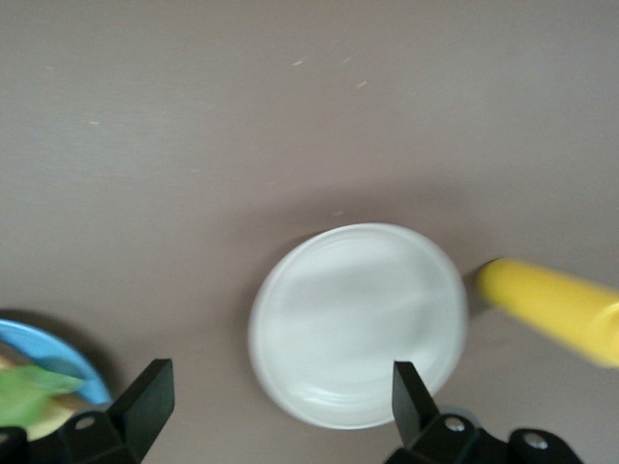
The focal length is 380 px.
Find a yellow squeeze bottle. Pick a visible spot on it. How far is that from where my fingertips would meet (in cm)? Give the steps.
Where the fingertips would meet: pixel (287, 369), depth ≈ 16.4 cm
Yellow squeeze bottle: pixel (574, 309), depth ≈ 27.7 cm
Forward = object depth − fingertip depth = 27.7 − 16.4 = 11.3 cm
Right of the fingertips ≈ 20.8 cm
Down from the fingertips ≈ -0.3 cm
Distance = √(forward² + right² + down²) = √(11.3² + 20.8² + (-0.3)²) = 23.7 cm
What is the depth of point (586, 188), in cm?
35.7
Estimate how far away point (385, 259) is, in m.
0.338
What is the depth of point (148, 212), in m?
0.313
